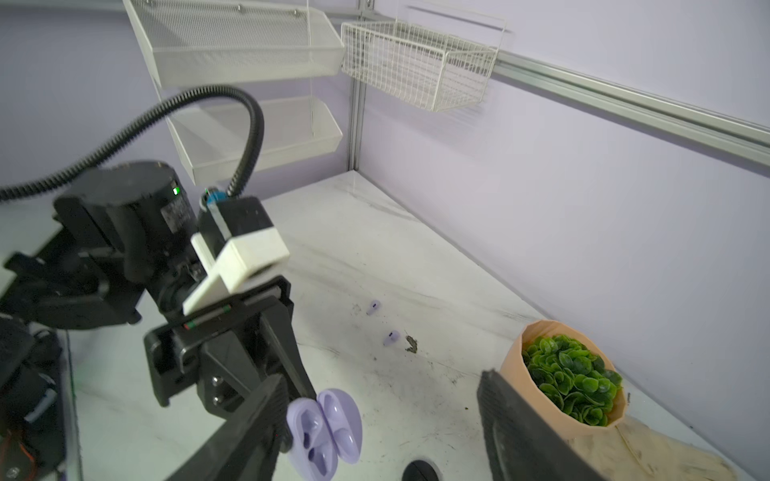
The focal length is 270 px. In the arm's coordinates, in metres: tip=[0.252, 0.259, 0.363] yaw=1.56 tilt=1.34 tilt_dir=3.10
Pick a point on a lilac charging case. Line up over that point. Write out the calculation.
Lilac charging case: pixel (325, 421)
Where the gripper would land: below the image
Gap right in the image ≈ -0.021 m
Gap up in the image ≈ 0.020 m
Image right, in the arm's axes = (cos(yaw), sin(yaw)) = (cos(1.56), sin(1.56)) = (0.011, 1.000)
Image up, in the arm's axes = (-sin(yaw), cos(yaw)) = (-1.000, 0.011)
Move = gap right × image right + gap up × image up = -0.021 × (0.011, 1.000) + 0.020 × (-1.000, 0.011) = (-0.020, -0.021) m
Target = tip + move = (0.252, 0.259) + (-0.020, -0.021) = (0.232, 0.238) m
Distance to move = √((-0.020)² + (-0.021)²) = 0.029 m
Already lined up (within 0.02 m)? 0.029 ≥ 0.02, so no
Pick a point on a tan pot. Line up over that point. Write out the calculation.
Tan pot: pixel (565, 425)
Where the gripper would land: below the image
Gap right in the image ≈ 0.265 m
Gap up in the image ≈ 0.071 m
Image right, in the arm's axes = (cos(yaw), sin(yaw)) = (cos(1.56), sin(1.56)) = (0.011, 1.000)
Image up, in the arm's axes = (-sin(yaw), cos(yaw)) = (-1.000, 0.011)
Move = gap right × image right + gap up × image up = 0.265 × (0.011, 1.000) + 0.071 × (-1.000, 0.011) = (-0.068, 0.266) m
Target = tip + move = (0.252, 0.259) + (-0.068, 0.266) = (0.184, 0.525) m
Distance to move = √((-0.068)² + 0.266²) = 0.275 m
Already lined up (within 0.02 m)? 0.275 ≥ 0.02, so no
